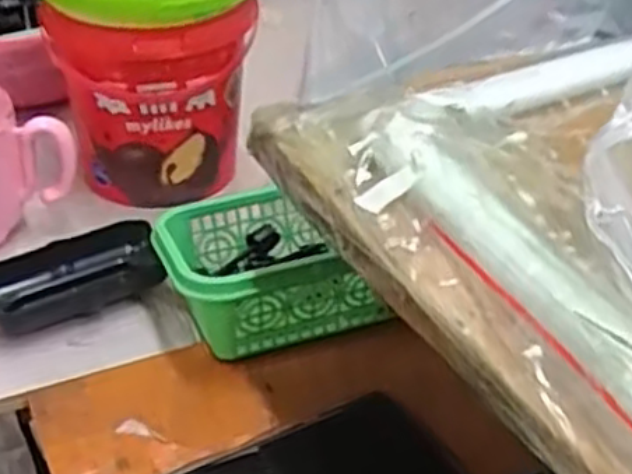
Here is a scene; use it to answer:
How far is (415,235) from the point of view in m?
0.331

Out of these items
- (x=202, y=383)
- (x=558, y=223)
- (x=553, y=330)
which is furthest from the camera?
(x=202, y=383)

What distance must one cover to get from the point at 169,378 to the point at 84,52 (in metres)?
0.208

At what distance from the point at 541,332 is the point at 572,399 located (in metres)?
0.025

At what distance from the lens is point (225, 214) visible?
51.1 centimetres

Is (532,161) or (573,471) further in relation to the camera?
(532,161)

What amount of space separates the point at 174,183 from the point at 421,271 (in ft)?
1.026

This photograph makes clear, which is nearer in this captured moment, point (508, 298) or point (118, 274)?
point (508, 298)

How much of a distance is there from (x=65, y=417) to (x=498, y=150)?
9.57 inches

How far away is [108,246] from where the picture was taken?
21.06 inches

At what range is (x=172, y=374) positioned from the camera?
462mm

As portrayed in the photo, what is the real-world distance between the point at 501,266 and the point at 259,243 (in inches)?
9.17

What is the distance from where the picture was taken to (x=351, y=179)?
36.0cm

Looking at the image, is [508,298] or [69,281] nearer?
[508,298]

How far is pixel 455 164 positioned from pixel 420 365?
7.29 inches

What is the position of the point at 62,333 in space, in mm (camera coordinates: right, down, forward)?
(-141, 54, 486)

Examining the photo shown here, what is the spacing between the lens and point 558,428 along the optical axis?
0.829 feet

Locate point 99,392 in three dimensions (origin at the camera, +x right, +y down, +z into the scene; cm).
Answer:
(-11.2, 8.0, 45.0)

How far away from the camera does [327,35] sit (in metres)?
0.563

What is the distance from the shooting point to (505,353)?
10.94 inches

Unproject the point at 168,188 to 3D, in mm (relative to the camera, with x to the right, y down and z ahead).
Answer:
(-99, -32, 597)

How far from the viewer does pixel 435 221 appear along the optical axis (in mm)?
329

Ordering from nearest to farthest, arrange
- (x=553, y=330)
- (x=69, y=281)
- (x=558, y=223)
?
(x=553, y=330)
(x=558, y=223)
(x=69, y=281)
